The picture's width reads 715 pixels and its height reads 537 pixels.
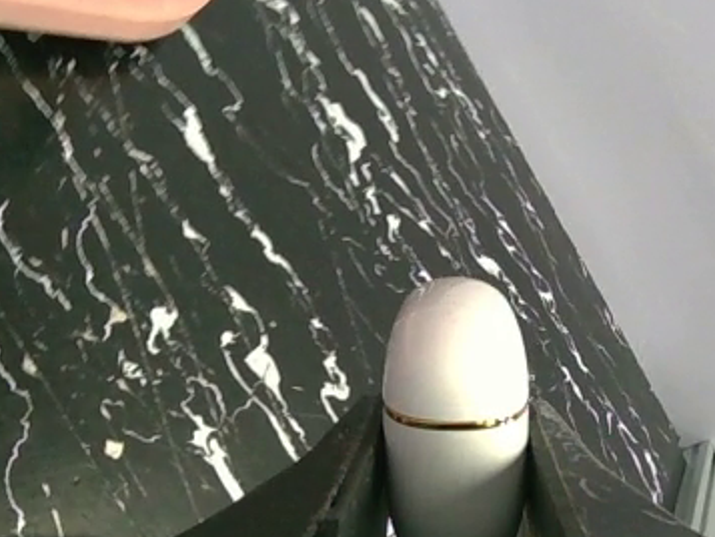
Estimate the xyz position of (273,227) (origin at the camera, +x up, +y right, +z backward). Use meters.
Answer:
(0.019, -0.038, -0.374)

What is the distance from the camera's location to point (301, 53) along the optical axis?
0.467m

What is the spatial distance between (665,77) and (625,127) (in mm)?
55

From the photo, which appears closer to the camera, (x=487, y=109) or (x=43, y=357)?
(x=43, y=357)

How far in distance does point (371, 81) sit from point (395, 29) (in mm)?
90

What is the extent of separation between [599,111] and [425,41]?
191 mm

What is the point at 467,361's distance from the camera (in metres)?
0.113

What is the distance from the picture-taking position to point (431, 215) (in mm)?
501

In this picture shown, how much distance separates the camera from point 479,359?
113 mm

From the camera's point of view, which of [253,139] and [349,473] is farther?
[253,139]

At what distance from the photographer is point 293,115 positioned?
1.414 ft

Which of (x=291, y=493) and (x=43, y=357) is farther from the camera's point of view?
(x=43, y=357)

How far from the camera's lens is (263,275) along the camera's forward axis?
35.3 cm

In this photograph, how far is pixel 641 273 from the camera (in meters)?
0.727

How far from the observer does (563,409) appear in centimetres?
51.9

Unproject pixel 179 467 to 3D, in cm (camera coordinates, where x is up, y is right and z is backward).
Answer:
(-6.9, -6.1, -27.5)

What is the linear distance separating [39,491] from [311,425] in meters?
0.120

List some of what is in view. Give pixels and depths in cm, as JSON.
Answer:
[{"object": "charging case", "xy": [455, 371], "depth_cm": 11.2}]
